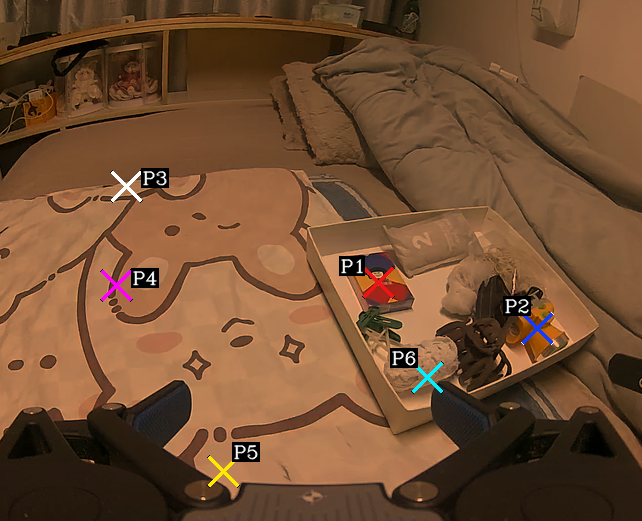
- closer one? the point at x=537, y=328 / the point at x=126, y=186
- The point at x=537, y=328, by the look of it.
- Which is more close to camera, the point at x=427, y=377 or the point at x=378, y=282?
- The point at x=427, y=377 is nearer the lens.
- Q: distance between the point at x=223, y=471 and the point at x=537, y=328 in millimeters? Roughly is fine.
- The distance is about 366mm.
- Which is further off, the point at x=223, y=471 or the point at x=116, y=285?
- The point at x=116, y=285 lies farther out.
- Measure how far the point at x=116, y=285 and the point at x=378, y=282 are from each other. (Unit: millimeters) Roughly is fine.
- Somewhere around 321mm.
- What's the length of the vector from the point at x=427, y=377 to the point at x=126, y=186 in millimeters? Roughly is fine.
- Around 575mm, point to point.
